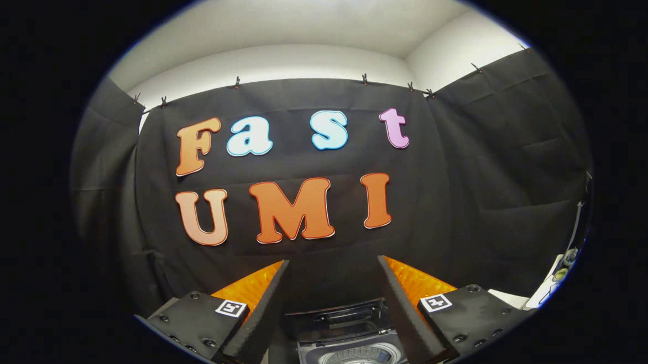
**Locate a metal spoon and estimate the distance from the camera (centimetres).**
not visible

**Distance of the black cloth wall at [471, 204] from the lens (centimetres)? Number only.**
90.9

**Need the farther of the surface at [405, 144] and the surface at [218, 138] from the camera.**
surface at [405, 144]

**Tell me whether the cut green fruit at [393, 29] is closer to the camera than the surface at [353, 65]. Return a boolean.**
not in this picture

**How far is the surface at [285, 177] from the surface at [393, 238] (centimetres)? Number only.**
68.4

